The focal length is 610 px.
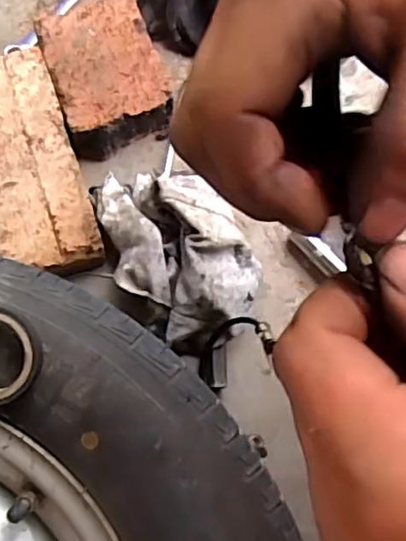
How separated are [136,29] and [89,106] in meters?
0.103

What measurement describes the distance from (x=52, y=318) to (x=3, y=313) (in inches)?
1.49

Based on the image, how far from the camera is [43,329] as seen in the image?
1.250 feet

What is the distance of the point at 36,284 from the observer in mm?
402

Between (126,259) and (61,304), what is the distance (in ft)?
0.555

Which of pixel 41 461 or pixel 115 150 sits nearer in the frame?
pixel 41 461

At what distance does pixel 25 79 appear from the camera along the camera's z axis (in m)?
0.585

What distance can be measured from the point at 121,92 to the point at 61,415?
34.3cm

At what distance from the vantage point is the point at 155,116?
0.602 m

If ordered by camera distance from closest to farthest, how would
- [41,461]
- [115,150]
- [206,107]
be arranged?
[206,107], [41,461], [115,150]

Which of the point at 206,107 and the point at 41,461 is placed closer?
the point at 206,107

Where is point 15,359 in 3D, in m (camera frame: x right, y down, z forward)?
(-0.119, 0.056, 0.373)

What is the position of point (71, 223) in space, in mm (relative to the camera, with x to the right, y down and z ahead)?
(-123, -44, 556)

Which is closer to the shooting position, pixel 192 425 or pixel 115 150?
pixel 192 425

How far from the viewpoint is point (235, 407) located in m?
0.568

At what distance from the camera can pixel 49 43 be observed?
1.974 ft

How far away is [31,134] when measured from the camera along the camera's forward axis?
573 mm

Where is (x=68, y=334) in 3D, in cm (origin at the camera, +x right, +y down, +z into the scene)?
(-8.7, 4.1, 38.5)

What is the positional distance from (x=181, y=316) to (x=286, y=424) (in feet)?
0.439

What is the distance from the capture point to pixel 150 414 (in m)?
0.372

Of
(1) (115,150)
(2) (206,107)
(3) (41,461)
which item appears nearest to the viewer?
(2) (206,107)

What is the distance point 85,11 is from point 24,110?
12.8cm

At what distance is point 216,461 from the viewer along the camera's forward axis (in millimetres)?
378
